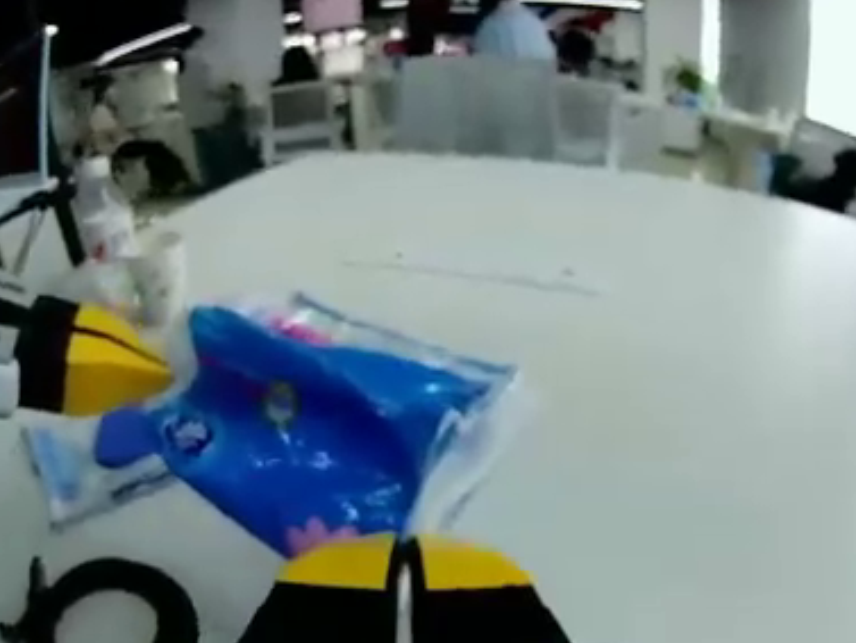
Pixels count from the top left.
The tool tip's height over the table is 11.5 centimeters.
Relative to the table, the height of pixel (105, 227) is 10.4 centimeters.
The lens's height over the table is 22.9 centimeters.
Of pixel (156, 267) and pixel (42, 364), pixel (42, 364) is higher.
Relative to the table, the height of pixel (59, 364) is 15.1 centimeters.
